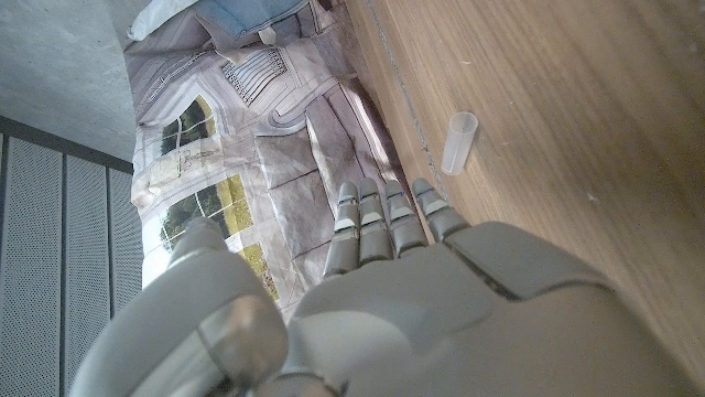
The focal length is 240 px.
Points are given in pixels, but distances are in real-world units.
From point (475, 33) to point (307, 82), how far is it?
2.000 feet

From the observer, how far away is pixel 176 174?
69.7cm

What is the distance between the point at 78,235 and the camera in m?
1.168

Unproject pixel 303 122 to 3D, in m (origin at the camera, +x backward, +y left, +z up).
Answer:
(-0.740, 0.132, 0.228)

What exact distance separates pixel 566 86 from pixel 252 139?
754 mm

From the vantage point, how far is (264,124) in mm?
772

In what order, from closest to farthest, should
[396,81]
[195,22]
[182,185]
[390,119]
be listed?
[396,81]
[390,119]
[182,185]
[195,22]

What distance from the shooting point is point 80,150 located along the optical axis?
127.4cm

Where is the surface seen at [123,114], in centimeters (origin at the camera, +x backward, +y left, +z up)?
(-119.9, 109.2, 40.8)

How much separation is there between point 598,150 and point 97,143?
1909 mm

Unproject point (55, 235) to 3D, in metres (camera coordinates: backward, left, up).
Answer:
(-1.093, 1.299, -0.124)

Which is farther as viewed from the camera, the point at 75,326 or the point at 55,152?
the point at 55,152

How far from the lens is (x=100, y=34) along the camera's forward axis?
891 mm

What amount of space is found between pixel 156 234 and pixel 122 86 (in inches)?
31.99

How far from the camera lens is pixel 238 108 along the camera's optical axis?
795 millimetres

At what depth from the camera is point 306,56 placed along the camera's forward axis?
0.717 metres

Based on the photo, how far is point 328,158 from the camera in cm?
69.7

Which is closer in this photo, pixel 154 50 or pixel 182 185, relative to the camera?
pixel 182 185

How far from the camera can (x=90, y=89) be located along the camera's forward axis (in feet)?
3.450

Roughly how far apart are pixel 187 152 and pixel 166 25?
48.7 cm

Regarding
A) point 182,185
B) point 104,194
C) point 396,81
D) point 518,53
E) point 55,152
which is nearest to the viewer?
point 518,53

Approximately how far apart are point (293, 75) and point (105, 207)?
52.21 inches

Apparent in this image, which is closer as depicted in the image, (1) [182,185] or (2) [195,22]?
(1) [182,185]
